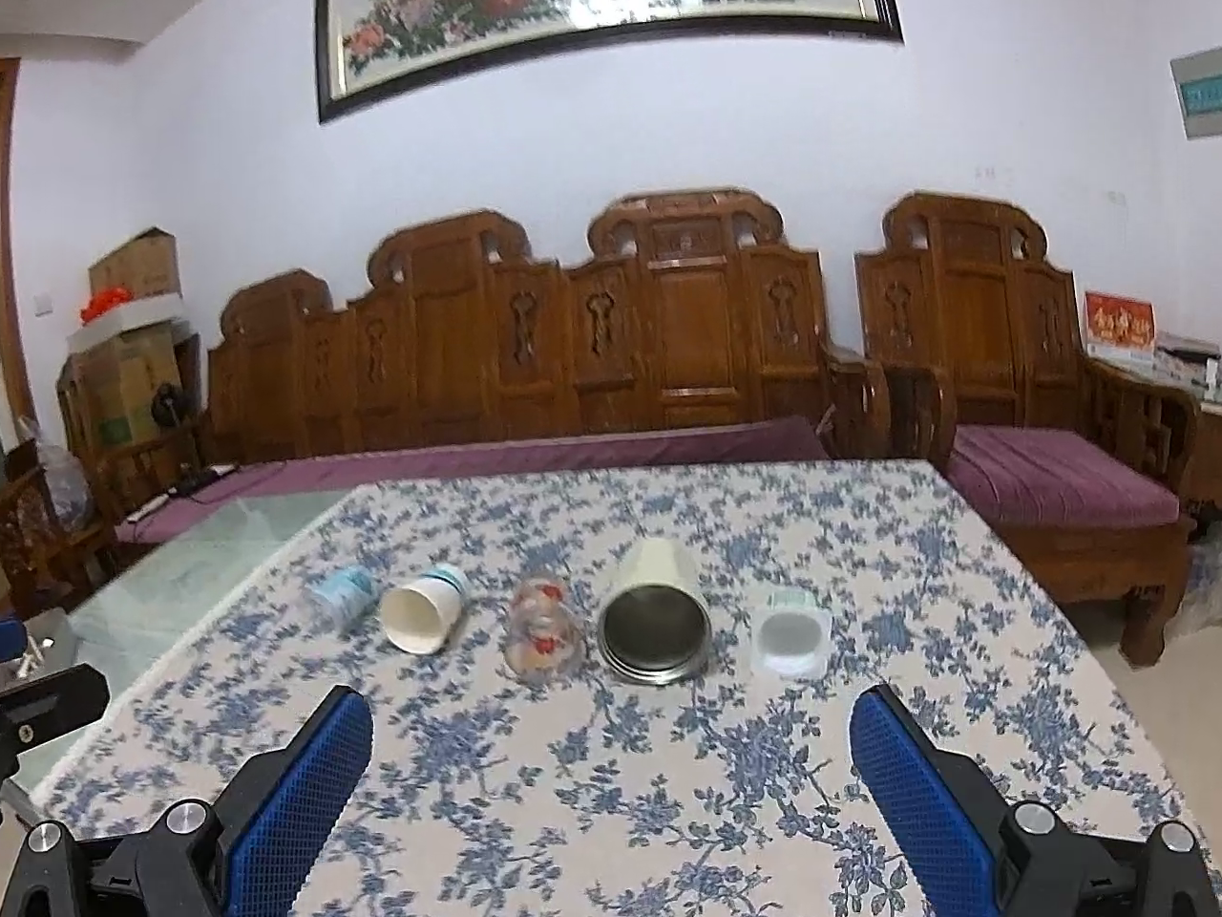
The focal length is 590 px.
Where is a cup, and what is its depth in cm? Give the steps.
Location: (416, 611)
Edge pixels: (412, 581), (445, 643)
Size in the image = sqrt((445 - 412)^2 + (643 - 581)^2) = 70 px
Real size ≈ 6.4 cm
Depth = focal length * real size / size in the image = 590 * 6.4 / 70 = 53.9 cm
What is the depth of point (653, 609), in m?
0.48
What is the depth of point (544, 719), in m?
0.44
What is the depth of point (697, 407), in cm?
150.7
